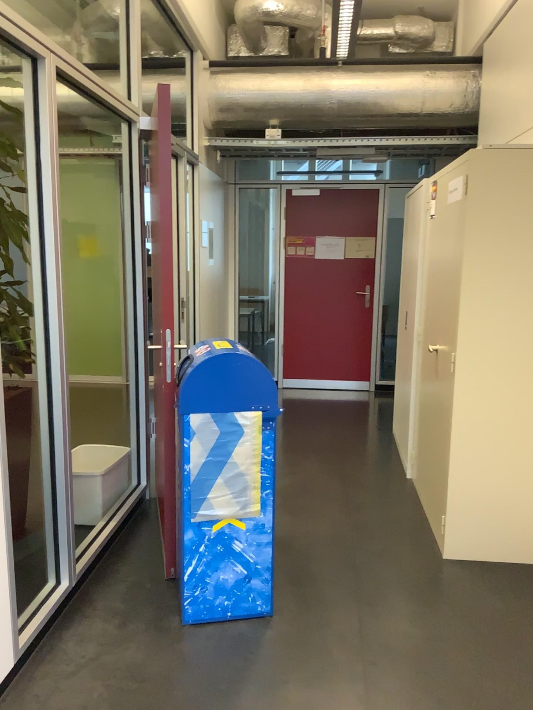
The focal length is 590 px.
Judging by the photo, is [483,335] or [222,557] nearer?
[222,557]

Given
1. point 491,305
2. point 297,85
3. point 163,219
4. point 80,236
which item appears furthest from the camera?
point 297,85

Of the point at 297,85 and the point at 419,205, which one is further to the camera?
the point at 297,85

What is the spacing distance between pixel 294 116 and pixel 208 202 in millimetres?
967

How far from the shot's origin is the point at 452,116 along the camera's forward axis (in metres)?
4.68

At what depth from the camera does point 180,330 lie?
4625mm

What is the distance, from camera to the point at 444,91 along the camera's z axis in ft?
14.9

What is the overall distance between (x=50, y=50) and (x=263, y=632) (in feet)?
7.48

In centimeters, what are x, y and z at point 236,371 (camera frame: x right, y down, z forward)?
(-11, 9, 220)

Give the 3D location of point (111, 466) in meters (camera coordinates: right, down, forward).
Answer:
(-0.84, 0.65, 3.22)

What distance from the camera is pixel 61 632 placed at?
223cm

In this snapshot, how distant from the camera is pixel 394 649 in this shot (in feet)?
7.13

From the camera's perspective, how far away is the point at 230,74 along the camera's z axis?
15.3 feet

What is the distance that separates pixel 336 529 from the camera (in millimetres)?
3092

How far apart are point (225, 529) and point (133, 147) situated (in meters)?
2.03

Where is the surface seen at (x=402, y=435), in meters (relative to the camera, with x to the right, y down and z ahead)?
(0.98, 0.63, 4.24)

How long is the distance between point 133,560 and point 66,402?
832 millimetres

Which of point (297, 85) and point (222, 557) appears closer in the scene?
point (222, 557)

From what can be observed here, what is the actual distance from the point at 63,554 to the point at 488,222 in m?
2.26

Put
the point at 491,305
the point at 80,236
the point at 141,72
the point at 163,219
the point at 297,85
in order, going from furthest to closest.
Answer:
the point at 297,85, the point at 141,72, the point at 163,219, the point at 80,236, the point at 491,305

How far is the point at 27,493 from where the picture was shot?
2.46 metres

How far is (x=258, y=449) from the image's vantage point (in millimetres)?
2246

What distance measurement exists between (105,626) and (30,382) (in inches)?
43.7
